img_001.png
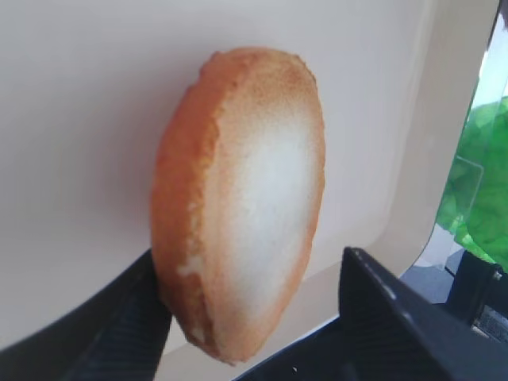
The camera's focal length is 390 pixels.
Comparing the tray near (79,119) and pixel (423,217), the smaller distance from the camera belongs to the tray near (79,119).
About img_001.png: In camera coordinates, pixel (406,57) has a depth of 183 millimeters.
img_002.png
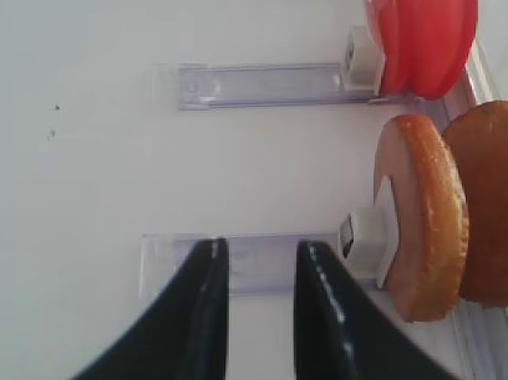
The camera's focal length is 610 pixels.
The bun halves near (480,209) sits 288 millimeters from the camera.
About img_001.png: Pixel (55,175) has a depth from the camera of 120 millimeters.
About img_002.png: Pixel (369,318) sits 90 millimeters from the camera.
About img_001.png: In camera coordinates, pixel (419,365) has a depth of 69 millimeters.
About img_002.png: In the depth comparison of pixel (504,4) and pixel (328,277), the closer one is pixel (328,277).
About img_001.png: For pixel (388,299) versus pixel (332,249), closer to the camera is pixel (388,299).
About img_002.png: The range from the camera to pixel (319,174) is 367 millimeters.
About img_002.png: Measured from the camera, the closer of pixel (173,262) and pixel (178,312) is pixel (178,312).
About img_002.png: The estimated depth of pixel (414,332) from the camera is 323 millimeters.
